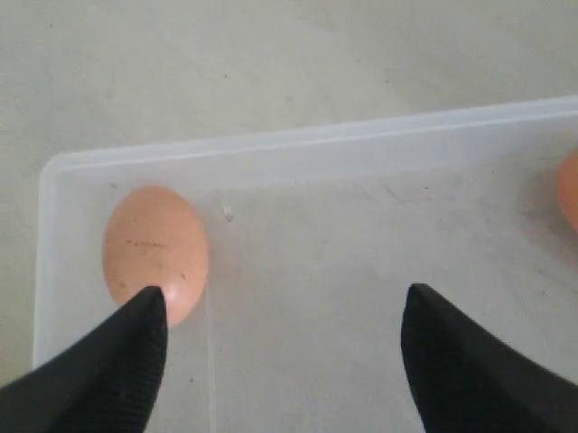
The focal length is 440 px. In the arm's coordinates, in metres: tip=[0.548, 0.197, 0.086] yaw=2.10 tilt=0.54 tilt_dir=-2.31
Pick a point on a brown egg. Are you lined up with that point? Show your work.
Brown egg: at (155, 241)
Going straight down, the gripper lands at: (315, 296)
Gap right in the picture ≈ -0.057 m
Gap up in the picture ≈ 0.023 m
Picture right, in the arm's axes = (cos(yaw), sin(yaw)) = (cos(2.10), sin(2.10)) = (-0.505, 0.863)
Picture up, in the arm's axes = (-sin(yaw), cos(yaw)) = (-0.863, -0.505)
Move = gap right × picture right + gap up × picture up = -0.057 × (-0.505, 0.863) + 0.023 × (-0.863, -0.505) = (0.009, -0.061) m
Target = tip + move = (0.548, 0.197) + (0.009, -0.061) = (0.557, 0.136) m
Distance to move = √(0.009² + (-0.061)²) = 0.062 m
Lined up (within 0.02 m)? 0.062 ≥ 0.02, so no
